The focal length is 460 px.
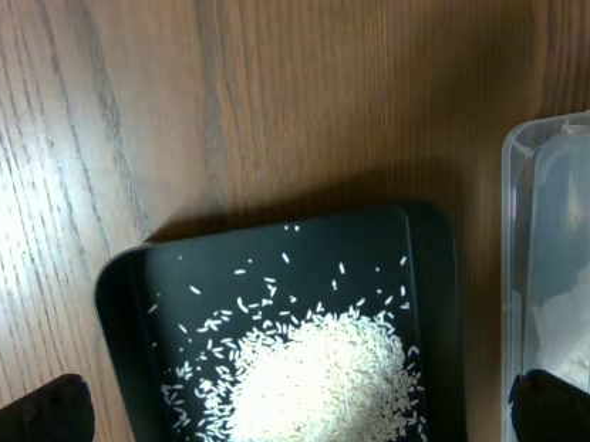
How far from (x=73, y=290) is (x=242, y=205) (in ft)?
0.354

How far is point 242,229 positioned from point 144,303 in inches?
2.82

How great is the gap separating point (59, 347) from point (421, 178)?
0.237 meters

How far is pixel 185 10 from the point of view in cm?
24.0

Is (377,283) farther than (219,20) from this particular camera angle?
Yes

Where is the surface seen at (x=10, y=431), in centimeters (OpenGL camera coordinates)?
(-4.4, -3.2, -7.0)

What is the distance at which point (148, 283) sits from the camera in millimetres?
265

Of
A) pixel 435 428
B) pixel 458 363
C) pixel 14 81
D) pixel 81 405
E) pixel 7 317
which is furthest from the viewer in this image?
pixel 435 428

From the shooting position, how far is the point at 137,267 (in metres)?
0.262

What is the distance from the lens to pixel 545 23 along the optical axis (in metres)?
0.272

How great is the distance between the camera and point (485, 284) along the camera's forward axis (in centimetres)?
30.1

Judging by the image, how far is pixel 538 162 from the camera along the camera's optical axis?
0.921 ft

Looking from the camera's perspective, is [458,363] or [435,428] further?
[435,428]

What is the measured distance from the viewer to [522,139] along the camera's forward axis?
281mm

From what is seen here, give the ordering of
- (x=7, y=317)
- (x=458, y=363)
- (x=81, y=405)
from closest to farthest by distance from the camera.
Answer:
(x=81, y=405) → (x=7, y=317) → (x=458, y=363)

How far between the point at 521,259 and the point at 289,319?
0.155m

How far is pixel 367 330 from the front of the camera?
29.3cm

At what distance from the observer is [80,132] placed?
0.804ft

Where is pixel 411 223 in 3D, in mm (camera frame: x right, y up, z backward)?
(71, -2, -281)

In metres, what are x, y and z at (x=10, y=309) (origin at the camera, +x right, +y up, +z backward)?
(-0.161, -0.050, -0.259)

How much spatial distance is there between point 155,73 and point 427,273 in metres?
0.195

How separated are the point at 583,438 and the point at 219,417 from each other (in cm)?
25.3
